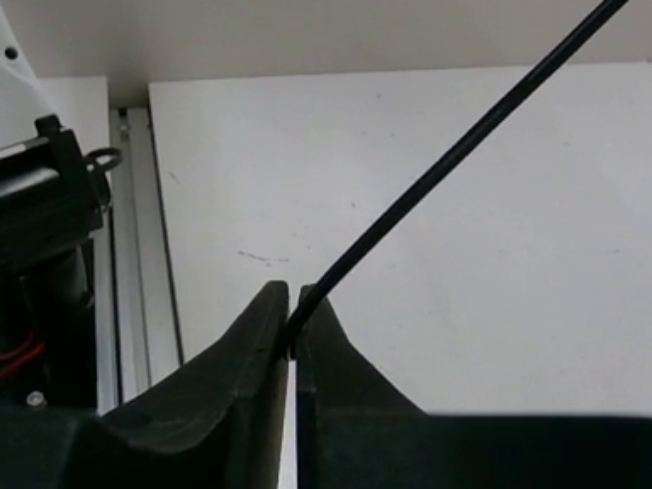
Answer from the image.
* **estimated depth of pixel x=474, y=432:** 3 cm
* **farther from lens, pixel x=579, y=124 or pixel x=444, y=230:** Pixel x=579, y=124
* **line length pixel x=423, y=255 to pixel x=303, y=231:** 10 cm
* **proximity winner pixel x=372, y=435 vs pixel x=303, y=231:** Pixel x=372, y=435
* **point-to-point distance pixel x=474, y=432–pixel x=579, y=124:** 74 cm
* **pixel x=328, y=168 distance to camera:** 62 cm
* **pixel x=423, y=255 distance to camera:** 55 cm
